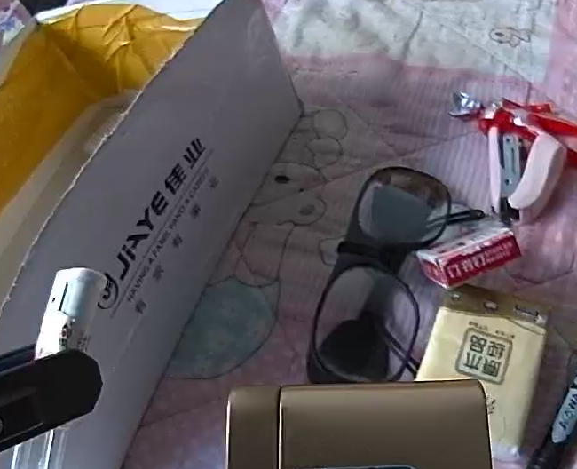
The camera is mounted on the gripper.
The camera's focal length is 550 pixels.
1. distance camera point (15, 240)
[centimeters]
44.1 cm.
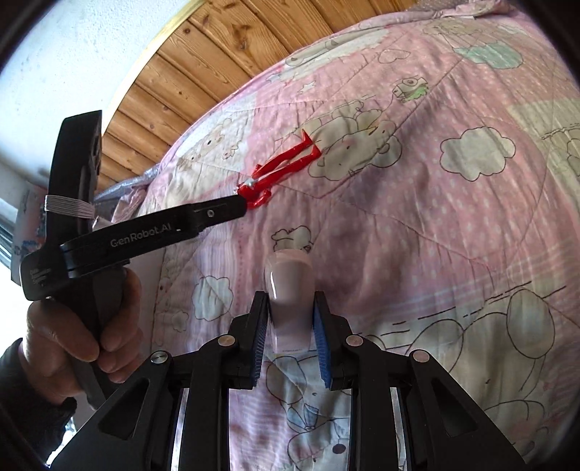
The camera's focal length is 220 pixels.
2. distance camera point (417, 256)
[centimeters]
11.3 cm.
